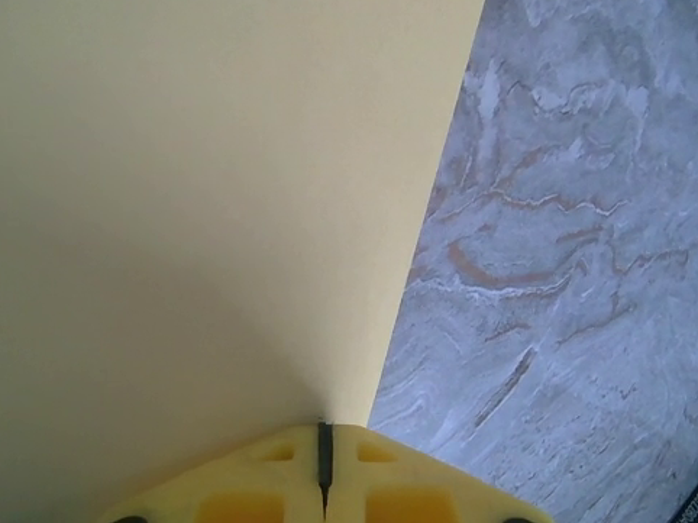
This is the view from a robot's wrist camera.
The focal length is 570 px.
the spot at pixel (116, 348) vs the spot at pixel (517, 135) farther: the spot at pixel (517, 135)
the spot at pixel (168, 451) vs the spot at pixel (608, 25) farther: the spot at pixel (608, 25)
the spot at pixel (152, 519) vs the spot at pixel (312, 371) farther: the spot at pixel (312, 371)
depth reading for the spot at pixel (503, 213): 112 mm
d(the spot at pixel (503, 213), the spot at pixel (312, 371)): 51 mm
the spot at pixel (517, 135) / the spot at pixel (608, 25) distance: 35 mm
